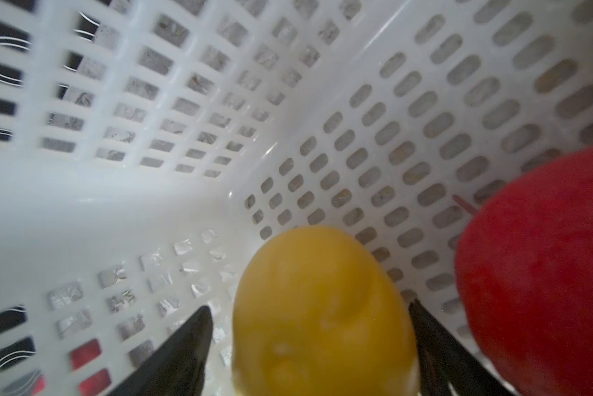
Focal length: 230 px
Right now, the white perforated basket near [244, 111] is 8.8 centimeters from the gripper tips.
